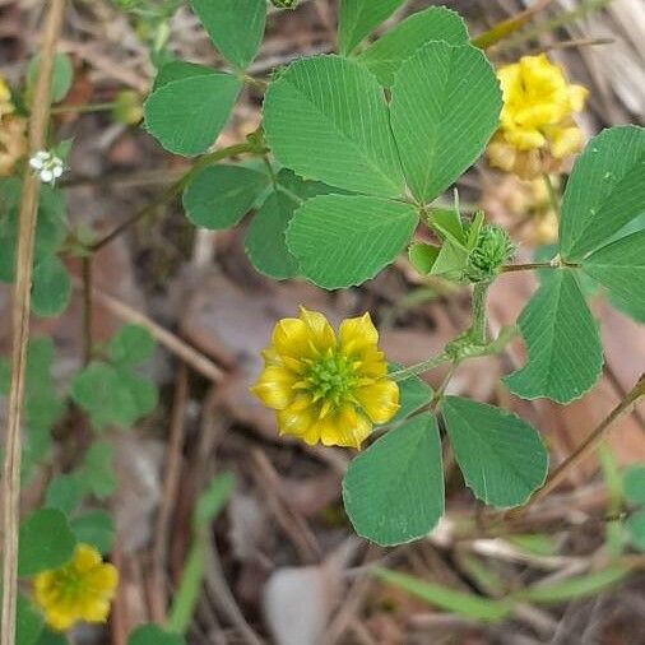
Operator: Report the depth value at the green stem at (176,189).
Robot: 16.2 cm.
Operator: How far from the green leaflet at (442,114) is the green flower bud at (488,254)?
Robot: 1.5 cm.
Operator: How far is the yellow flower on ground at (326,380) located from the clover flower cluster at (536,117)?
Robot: 4.1 cm.
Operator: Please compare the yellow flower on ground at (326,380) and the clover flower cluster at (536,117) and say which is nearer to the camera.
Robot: The yellow flower on ground.
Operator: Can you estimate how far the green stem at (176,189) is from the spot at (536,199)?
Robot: 7.6 cm.
